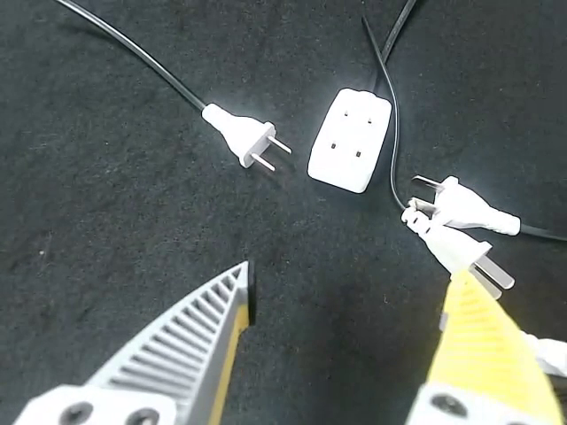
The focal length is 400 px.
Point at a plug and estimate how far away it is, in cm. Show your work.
Location: (249, 137)
Edges: (229, 147), (260, 122)
Size in the image = sqrt((260 - 229)^2 + (147 - 122)^2) = 40 px
True size ≈ 2.0 cm
Depth = focal length * true size / size in the image = 400 * 2.0 / 40 = 20.0 cm
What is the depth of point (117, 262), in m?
0.188
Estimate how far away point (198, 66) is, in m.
0.229
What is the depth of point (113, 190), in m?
0.201
